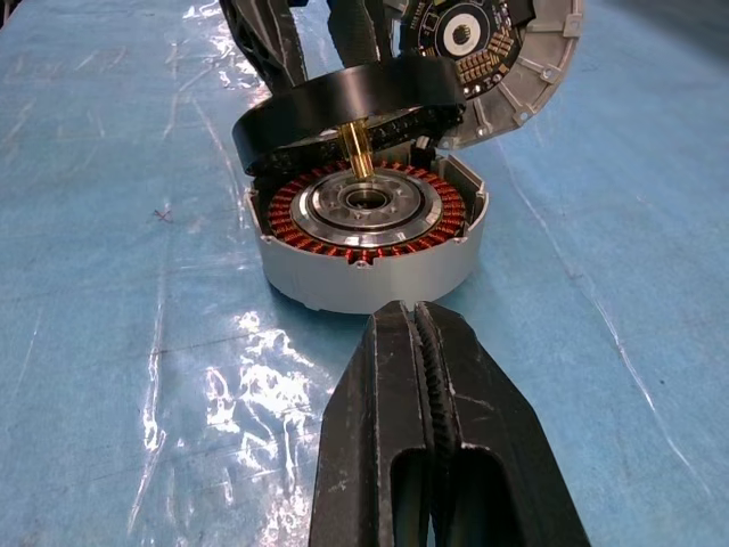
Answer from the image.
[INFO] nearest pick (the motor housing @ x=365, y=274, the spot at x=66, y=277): the motor housing @ x=365, y=274
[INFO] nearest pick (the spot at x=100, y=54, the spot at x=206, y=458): the spot at x=206, y=458
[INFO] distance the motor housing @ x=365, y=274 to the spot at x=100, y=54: 12.8 in
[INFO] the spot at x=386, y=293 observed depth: 5.8 in
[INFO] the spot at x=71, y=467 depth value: 5.4 in
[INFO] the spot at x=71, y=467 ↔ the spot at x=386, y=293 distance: 4.4 in
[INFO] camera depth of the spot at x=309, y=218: 6.3 in
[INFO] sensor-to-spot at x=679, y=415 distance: 6.1 in
